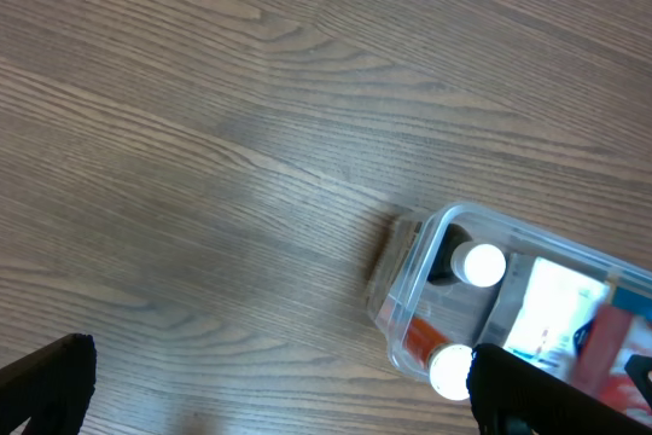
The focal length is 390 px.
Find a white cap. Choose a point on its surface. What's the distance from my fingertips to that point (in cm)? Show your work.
Where the fingertips would meet: at (276, 357), depth ≈ 9.5 cm
White cap: at (452, 357), depth ≈ 23.9 cm
Ahead = object depth − fingertip depth = 23.9 − 9.5 = 14.4 cm
Right of the fingertips ≈ 10.6 cm
Down from the fingertips ≈ 5.1 cm
Straight-line distance = √(ahead² + right² + down²) = √(14.4² + 10.6² + 5.1²) = 18.6 cm
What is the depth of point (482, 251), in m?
0.26
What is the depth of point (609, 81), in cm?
38.8
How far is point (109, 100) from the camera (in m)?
0.35
